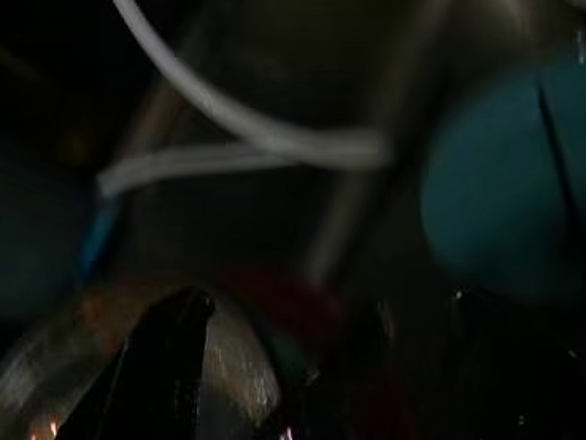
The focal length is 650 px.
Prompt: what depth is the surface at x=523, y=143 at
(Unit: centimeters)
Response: 49.7 centimeters

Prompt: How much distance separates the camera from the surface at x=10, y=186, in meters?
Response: 0.377 meters

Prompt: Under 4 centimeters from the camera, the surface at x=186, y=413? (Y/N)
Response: N

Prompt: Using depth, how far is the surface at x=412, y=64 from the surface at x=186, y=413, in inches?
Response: 21.9 inches

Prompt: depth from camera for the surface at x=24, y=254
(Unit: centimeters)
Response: 37.4 centimeters

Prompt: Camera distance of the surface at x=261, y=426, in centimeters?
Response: 14.6 centimeters

